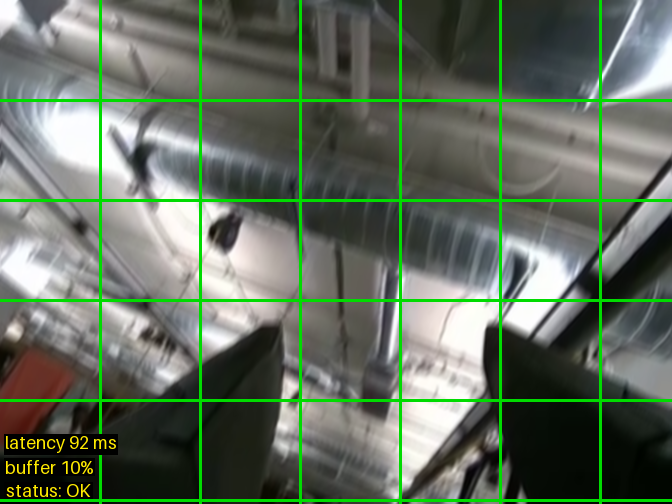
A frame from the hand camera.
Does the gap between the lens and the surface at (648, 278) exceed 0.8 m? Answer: yep
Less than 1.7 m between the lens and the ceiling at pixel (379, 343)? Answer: nope
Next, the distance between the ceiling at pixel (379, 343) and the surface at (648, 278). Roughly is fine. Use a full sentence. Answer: The Euclidean distance from the ceiling at pixel (379, 343) to the surface at (648, 278) measures 2.7 m.
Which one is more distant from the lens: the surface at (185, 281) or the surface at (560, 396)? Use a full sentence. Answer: For the surface at (185, 281) versus the surface at (560, 396), the deeper object is the surface at (185, 281).
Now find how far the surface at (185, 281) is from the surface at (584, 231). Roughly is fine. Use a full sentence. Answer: Measured point to point, the surface at (584, 231) and the surface at (185, 281) are 3.8 m apart.
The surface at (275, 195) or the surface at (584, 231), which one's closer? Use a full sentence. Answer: Of the surface at (584, 231) and the surface at (275, 195), the shallower in depth is the surface at (584, 231).
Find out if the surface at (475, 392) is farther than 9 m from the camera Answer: nope
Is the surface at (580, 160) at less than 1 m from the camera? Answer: nope
